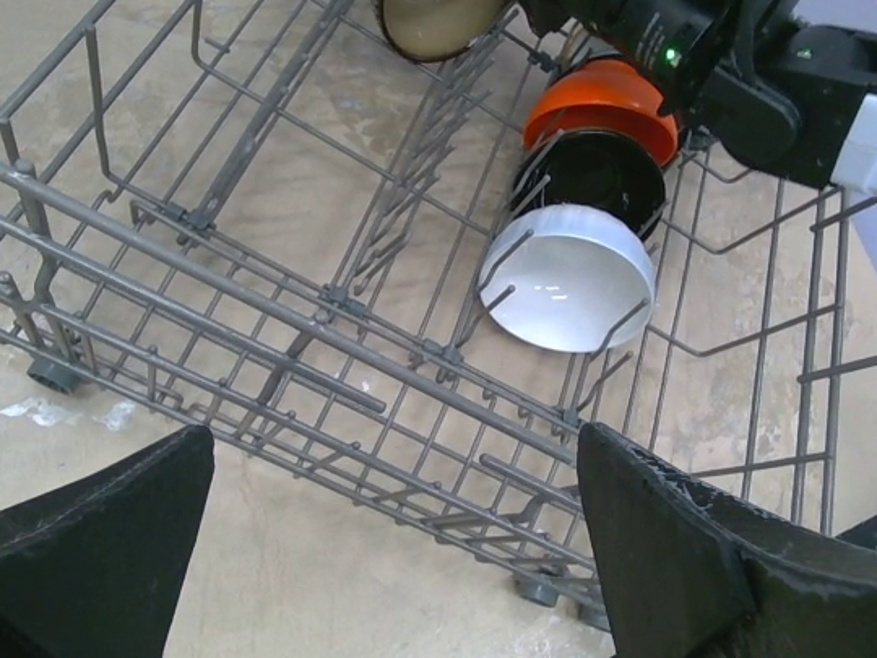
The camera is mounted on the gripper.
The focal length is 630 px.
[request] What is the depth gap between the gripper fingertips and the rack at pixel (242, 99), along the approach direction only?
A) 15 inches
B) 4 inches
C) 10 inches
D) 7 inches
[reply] A
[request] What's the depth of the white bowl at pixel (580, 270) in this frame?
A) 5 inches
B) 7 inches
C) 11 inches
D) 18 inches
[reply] D
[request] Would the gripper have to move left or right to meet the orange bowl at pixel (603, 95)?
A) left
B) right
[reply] B
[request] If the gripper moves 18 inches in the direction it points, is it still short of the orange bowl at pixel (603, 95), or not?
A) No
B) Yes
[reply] A
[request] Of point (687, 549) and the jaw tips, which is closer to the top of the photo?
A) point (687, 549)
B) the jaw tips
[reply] B
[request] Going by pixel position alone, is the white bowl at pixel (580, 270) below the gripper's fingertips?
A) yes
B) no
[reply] B
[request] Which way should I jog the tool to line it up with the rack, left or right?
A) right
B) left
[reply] B
